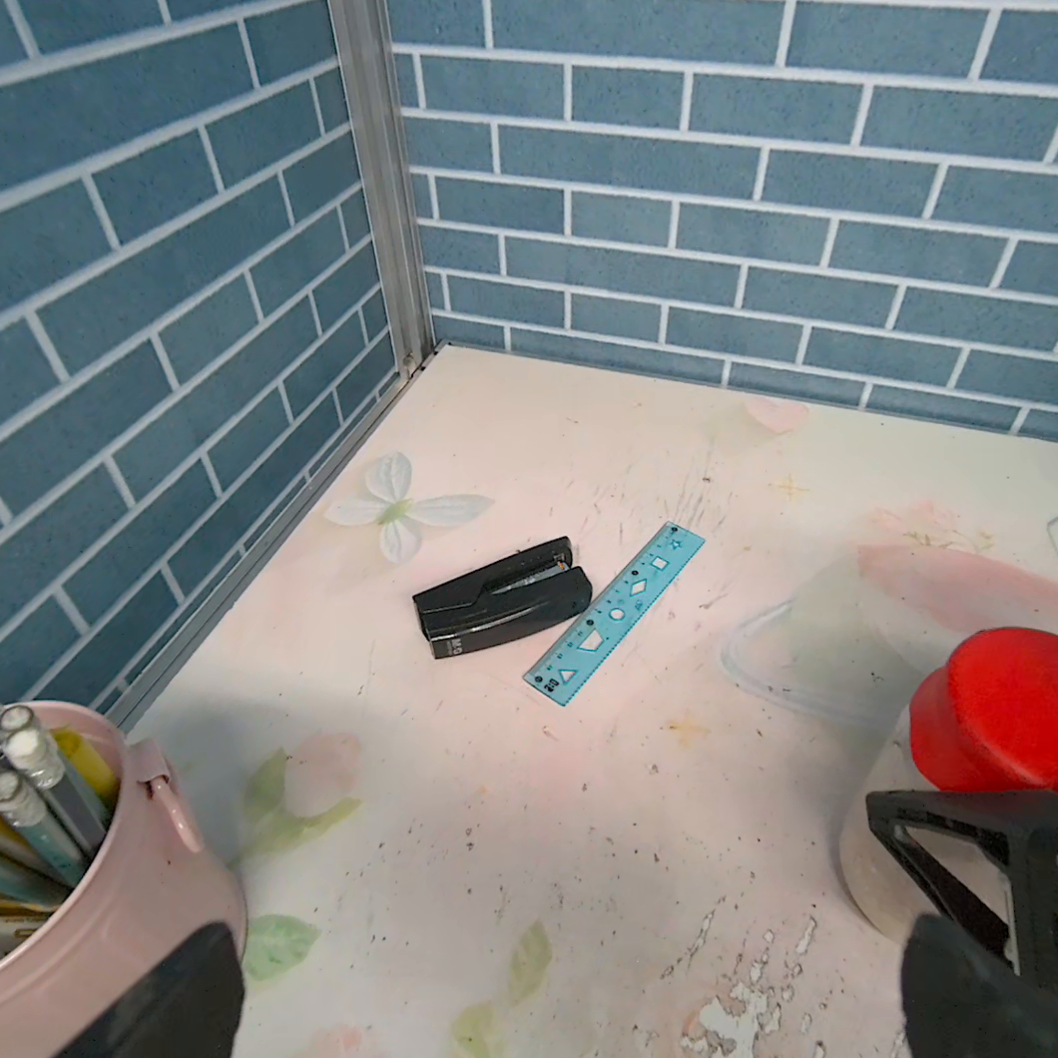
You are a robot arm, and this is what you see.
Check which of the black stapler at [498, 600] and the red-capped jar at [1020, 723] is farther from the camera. The black stapler.
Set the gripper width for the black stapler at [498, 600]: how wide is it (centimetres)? 4.5 cm.
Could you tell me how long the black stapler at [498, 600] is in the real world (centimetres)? 9.9 cm.
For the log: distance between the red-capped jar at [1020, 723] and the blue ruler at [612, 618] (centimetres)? 23.2 cm.
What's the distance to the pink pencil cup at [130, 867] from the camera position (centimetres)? 22.0 cm.
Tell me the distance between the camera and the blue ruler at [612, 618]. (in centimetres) 41.1 cm.
